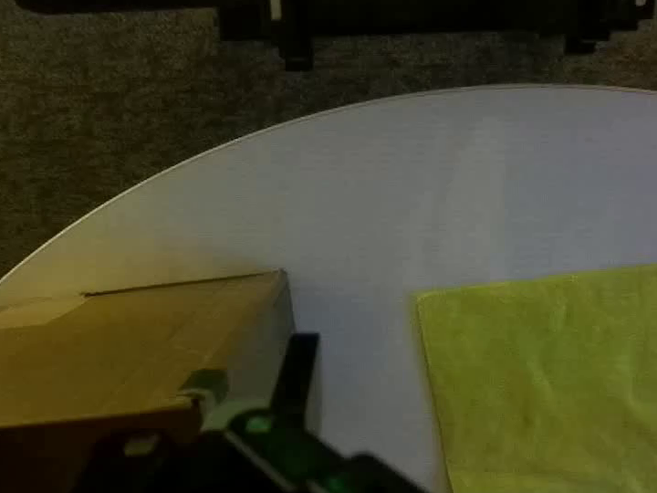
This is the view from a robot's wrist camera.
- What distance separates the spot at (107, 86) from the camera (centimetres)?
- approximately 137.8 cm
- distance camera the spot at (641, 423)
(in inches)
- approximately 21.5 in
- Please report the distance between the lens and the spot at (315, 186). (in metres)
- approximately 0.534 m
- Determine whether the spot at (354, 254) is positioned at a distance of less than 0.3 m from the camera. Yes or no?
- no
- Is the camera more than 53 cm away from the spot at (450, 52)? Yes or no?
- yes
